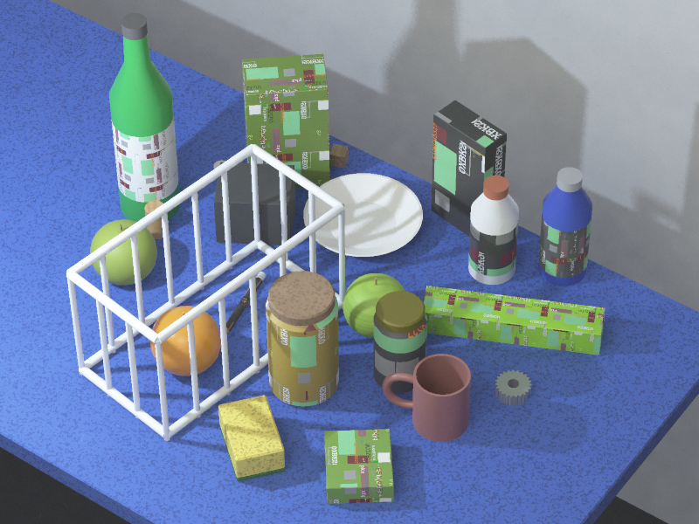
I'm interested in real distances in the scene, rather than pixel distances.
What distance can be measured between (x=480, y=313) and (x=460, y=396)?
16.6 cm

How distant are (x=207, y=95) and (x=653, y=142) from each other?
60.3cm

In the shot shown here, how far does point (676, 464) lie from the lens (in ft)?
12.047

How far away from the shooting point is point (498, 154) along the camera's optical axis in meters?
2.940

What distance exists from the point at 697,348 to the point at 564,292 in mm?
180

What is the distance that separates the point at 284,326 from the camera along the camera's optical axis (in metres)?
2.748

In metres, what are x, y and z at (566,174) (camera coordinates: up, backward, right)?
(0.104, -2.886, 0.258)

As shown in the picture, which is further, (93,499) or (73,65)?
(73,65)

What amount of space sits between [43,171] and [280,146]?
31.9 cm

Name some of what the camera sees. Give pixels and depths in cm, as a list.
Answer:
- box (514, 320): 288.8 cm
- plate (369, 215): 306.0 cm

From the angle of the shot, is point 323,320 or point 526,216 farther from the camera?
point 526,216

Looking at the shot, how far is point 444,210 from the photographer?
9.995 ft

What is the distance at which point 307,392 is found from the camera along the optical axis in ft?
9.245

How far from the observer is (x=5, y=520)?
378.8cm

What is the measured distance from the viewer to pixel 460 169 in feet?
9.751

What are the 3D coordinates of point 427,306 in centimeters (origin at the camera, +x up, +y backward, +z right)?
(-5.4, -290.3, 9.3)

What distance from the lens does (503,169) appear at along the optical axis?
2969 mm

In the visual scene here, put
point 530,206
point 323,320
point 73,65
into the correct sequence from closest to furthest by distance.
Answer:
point 323,320 → point 73,65 → point 530,206
